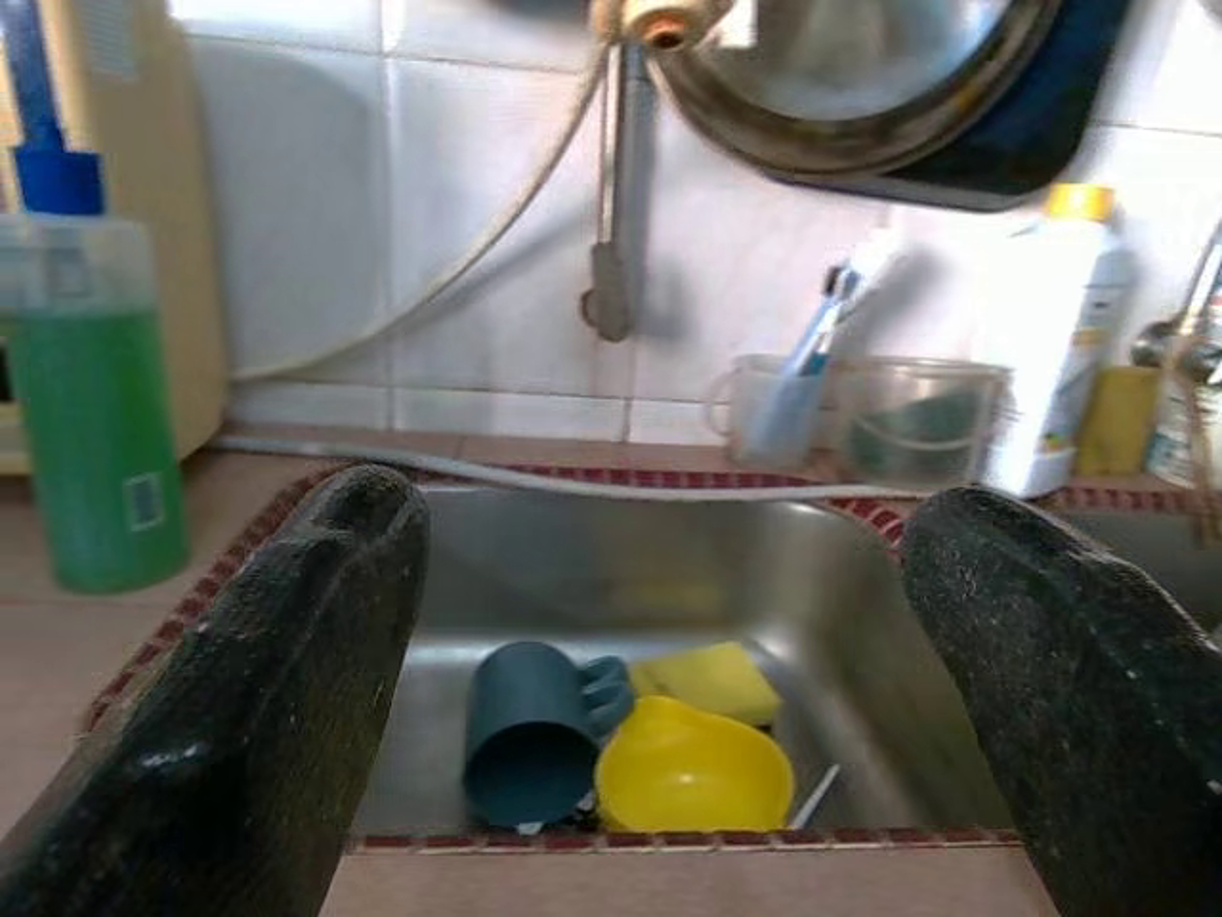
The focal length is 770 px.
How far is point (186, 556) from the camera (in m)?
0.395
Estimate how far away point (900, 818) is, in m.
0.455
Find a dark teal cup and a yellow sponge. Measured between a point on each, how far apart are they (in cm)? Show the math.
Dark teal cup: pixel (529, 730), depth ≈ 47.0 cm
Yellow sponge: pixel (715, 673), depth ≈ 56.2 cm
Difference in the image plane ≈ 12.6 cm
Depth difference = 56.2 − 47.0 = 9.2 cm
Straight-line distance = √(difference in the image plane² + depth difference²) = √(12.6² + 9.2²) = 15.6 cm
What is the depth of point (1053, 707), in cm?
7.3
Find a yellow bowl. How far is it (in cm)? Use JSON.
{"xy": [695, 768], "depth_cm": 44.4}
